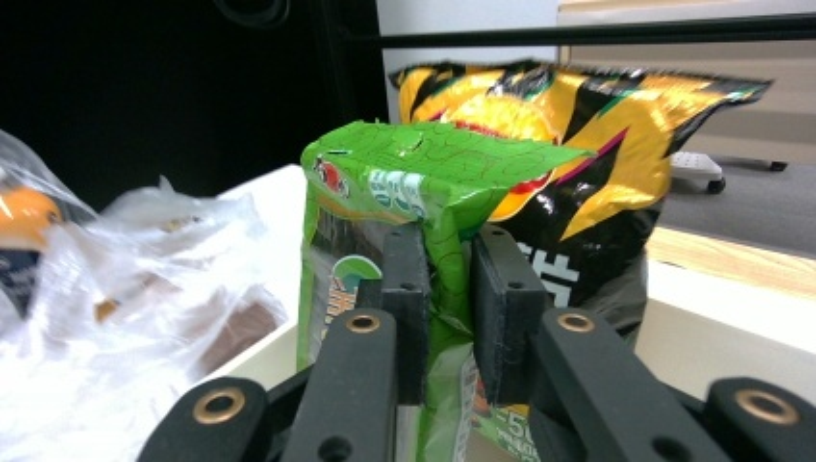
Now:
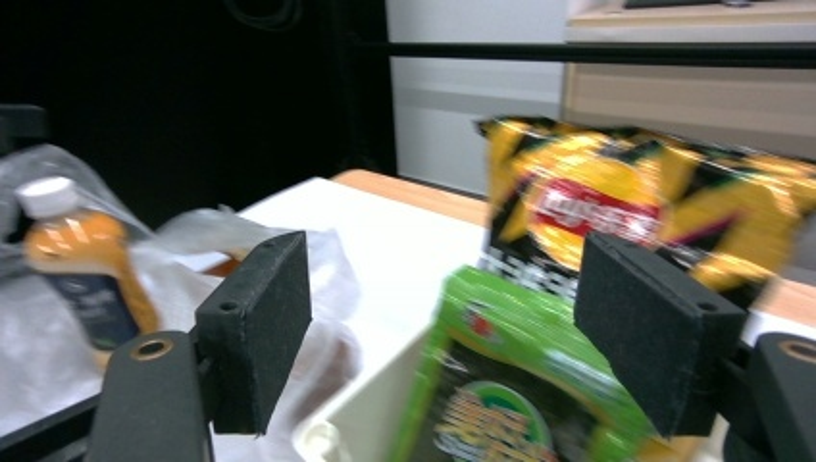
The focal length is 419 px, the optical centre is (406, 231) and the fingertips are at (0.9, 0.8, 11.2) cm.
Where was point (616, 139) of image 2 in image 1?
[513, 75]
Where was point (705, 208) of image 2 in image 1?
[591, 137]
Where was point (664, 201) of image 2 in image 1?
[554, 133]
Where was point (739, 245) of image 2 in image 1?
[624, 173]
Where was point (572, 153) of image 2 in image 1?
[469, 94]
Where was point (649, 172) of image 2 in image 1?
[539, 104]
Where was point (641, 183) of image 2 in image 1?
[532, 117]
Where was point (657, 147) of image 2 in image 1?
[549, 78]
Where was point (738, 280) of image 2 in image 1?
[620, 210]
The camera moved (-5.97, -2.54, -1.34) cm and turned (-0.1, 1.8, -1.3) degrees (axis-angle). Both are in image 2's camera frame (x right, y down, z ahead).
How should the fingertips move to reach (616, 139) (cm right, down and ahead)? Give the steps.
Same point in image 1: (513, 75)
Lens distortion: small
With the camera's turn undone = (513, 75) rotated by (0.1, -1.8, 1.3) degrees = (503, 78)
Shift in x = 503 - 616 = -113 px
Pixels from centre = 503 - 406 = 97 px
Depth = (focal length · move right - pixels from centre · move ahead) / shift = (419 · (-5.97) - 97 · (-1.34)) / (-113) = (-2501.43 - (-129.98)) / (-113) = -2371.45 / (-113) = 21.0 cm
Right of the camera = (x - centre x) · depth / focal length = (616 - 406) · 21.0 / 419 = 10.5 cm
Down from the camera = (y - centre y) · depth / focal length = (139 - 231) · 21.0 / 419 = -4.6 cm
Offset = (right, down, depth) - fingertips = (10.5, -4.6, 21.0) - (0.9, 0.8, 11.2) = (9.6, -5.4, 9.8) cm
Would closing now pinch that exact spot? no
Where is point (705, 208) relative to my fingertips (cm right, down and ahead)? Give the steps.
Same point in image 1: (591, 137)
Lens distortion: small
With the camera's turn undone = (591, 137) rotated by (0.1, -1.8, 1.3) degrees = (578, 142)
Shift in x = 578 - 705 = -127 px
Pixels from centre = 578 - 406 = 172 px
Depth = (focal length · move right - pixels from centre · move ahead) / shift = (419 · (-5.97) - 172 · (-1.34)) / (-127) = (-2501.43 - (-230.48)) / (-127) = -2270.95 / (-127) = 17.9 cm
Right of the camera = (x - centre x) · depth / focal length = (705 - 406) · 17.9 / 419 = 12.8 cm
Down from the camera = (y - centre y) · depth / focal length = (208 - 231) · 17.9 / 419 = -1.0 cm
Offset = (right, down, depth) - fingertips = (12.8, -1.0, 17.9) - (0.9, 0.8, 11.2) = (11.9, -1.8, 6.7) cm
Would closing now pinch that exact spot? no
